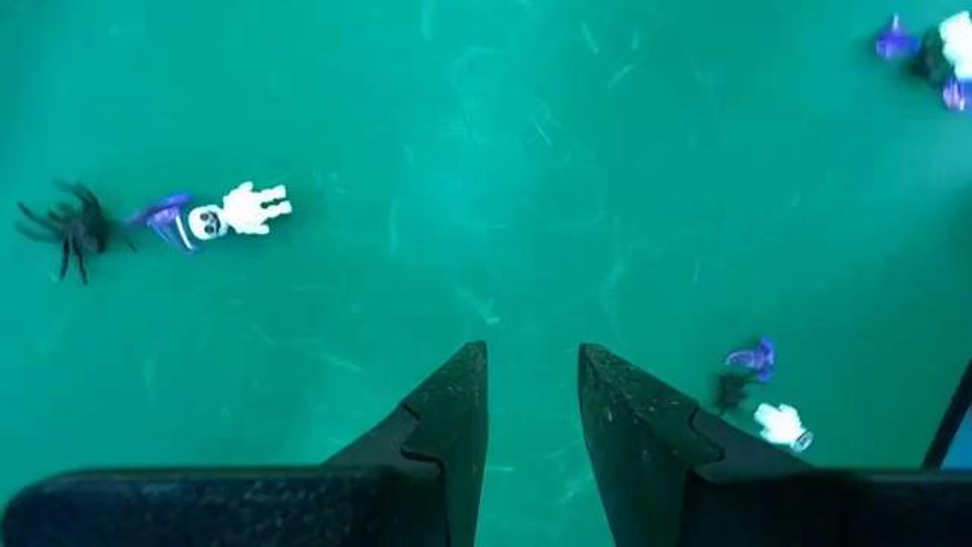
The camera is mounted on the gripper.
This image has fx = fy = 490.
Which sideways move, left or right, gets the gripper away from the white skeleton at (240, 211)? right
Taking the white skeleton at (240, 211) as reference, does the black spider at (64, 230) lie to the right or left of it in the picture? left
